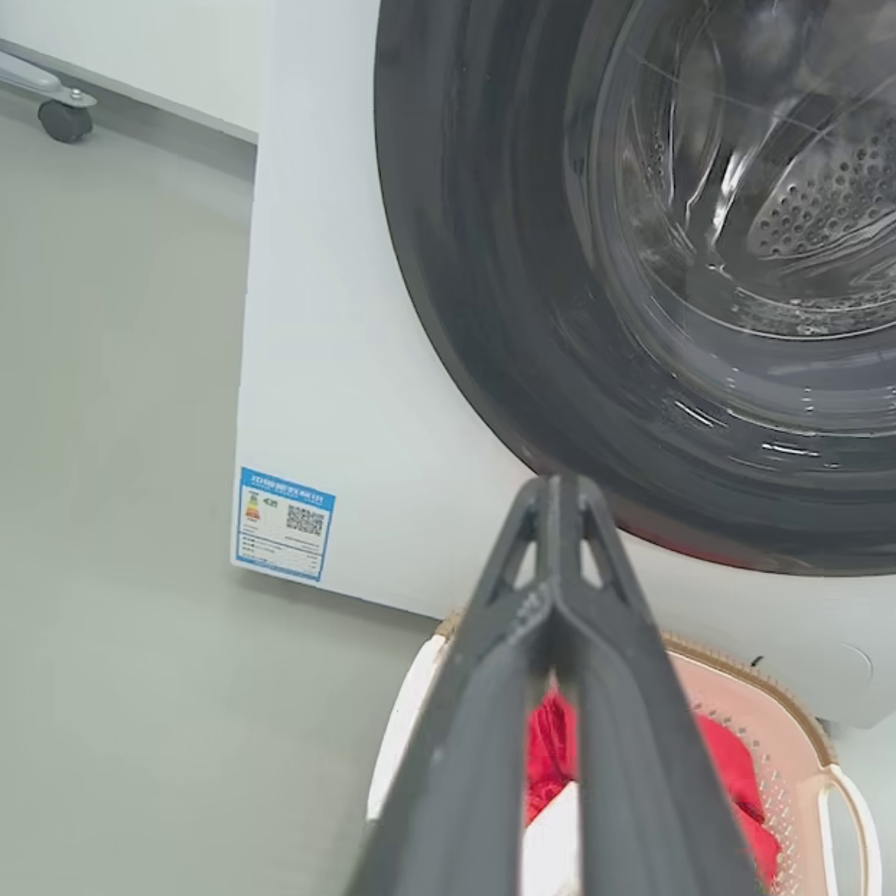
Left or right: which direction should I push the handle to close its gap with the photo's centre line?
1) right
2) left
2)
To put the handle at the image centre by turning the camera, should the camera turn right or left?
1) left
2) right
2)
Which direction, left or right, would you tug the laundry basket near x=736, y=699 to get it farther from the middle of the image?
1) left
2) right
2)
